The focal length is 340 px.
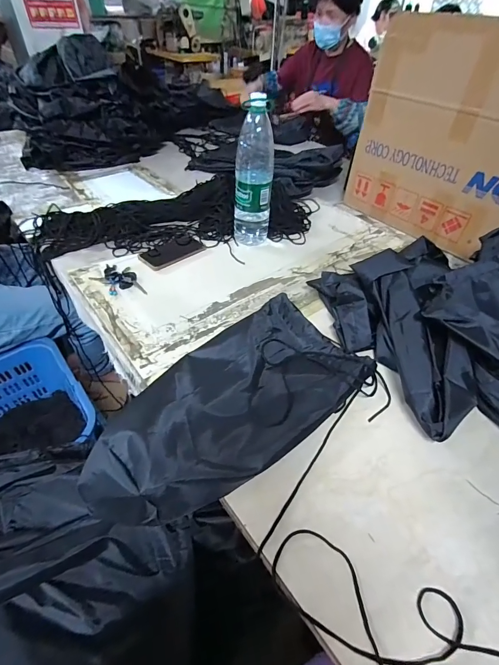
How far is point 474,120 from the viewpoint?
729mm

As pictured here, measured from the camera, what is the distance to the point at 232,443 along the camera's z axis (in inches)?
18.12

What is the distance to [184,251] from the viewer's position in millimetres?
834

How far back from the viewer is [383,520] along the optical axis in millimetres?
433

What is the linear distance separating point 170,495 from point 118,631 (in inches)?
10.98

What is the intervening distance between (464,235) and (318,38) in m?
1.114

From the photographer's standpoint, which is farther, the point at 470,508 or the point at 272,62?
the point at 272,62

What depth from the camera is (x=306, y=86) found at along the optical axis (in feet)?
5.179

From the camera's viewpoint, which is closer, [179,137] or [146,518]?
[146,518]

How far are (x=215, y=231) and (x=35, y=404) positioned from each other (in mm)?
789

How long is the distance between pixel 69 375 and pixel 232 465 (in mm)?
660

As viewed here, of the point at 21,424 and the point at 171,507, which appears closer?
the point at 171,507

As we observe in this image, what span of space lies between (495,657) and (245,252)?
786 millimetres

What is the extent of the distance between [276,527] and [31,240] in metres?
0.881

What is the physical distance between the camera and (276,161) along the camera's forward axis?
109.2cm

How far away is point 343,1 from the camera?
1332mm

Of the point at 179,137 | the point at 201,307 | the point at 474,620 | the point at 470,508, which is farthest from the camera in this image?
the point at 179,137

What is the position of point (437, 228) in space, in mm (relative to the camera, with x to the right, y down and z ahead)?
(508, -282, 915)

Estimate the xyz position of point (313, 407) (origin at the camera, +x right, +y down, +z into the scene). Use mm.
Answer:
(98, 116, 522)

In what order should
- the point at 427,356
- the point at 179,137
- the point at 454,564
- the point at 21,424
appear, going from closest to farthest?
the point at 454,564
the point at 427,356
the point at 21,424
the point at 179,137

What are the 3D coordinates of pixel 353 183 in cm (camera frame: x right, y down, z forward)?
(32.3, -46.2, 104.9)

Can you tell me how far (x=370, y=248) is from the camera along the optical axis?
2.941 feet

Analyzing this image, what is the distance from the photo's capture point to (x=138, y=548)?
0.538 m
